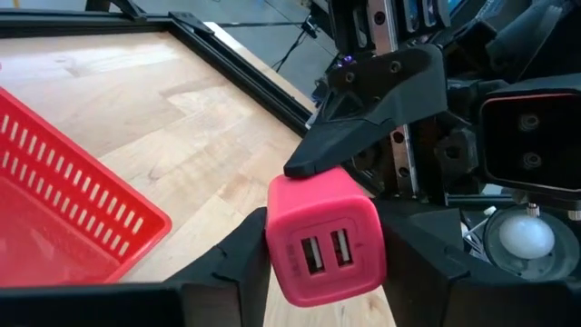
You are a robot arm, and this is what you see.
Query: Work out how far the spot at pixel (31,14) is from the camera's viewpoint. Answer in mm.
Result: 306mm.
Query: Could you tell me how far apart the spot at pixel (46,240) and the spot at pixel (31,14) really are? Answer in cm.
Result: 26.4cm.
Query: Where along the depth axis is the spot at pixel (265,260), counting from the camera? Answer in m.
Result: 0.088m.
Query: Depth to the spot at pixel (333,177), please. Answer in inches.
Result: 3.9in.
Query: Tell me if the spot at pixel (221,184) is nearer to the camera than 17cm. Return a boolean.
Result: False
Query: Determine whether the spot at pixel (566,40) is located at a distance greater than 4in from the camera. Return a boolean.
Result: True
